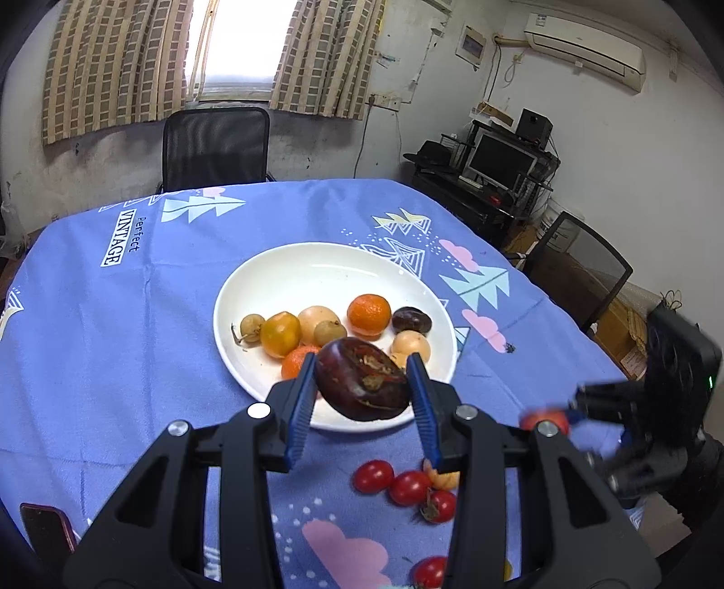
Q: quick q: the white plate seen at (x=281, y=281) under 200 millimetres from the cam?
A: no
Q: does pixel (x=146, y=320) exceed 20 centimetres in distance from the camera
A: yes
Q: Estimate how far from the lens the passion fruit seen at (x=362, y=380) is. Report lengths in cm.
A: The passion fruit seen at (x=362, y=380) sits about 9.3 centimetres away.
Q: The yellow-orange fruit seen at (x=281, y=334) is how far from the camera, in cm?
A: It's roughly 23.4 centimetres from the lens.
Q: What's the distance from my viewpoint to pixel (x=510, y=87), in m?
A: The camera is 1.351 metres from pixel (x=510, y=87).
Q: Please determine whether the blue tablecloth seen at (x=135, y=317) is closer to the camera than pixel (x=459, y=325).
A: yes
